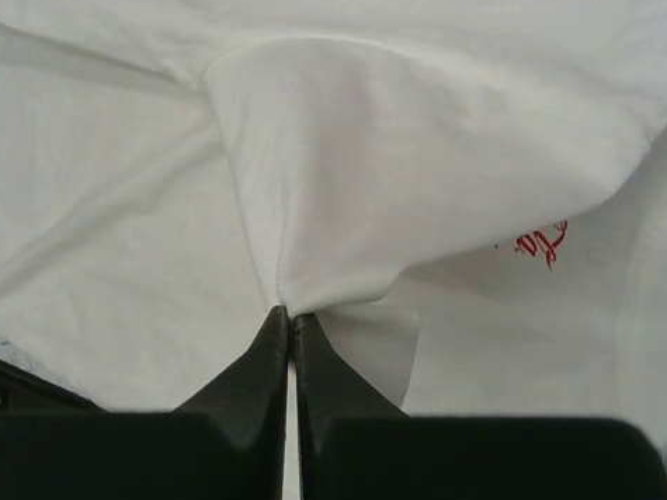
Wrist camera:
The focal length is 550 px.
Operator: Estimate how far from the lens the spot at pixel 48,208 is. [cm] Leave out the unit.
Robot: 44.4
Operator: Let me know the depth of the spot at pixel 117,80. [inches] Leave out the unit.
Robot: 15.4
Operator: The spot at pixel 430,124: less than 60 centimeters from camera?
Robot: Yep.
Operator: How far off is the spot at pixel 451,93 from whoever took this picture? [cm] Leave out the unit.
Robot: 23.8
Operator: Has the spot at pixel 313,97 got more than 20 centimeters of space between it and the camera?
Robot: Yep.
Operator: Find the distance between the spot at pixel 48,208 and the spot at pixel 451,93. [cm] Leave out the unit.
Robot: 35.5
